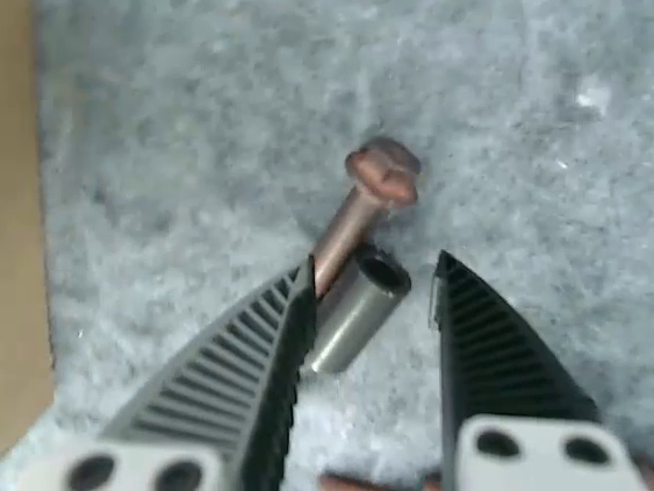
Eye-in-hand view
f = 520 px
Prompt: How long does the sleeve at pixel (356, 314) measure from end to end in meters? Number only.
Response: 0.04

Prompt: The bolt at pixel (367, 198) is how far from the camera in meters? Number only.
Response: 0.13

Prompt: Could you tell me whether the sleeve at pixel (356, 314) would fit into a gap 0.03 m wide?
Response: Yep.

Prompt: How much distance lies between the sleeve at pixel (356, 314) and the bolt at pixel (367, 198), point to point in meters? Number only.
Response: 0.03

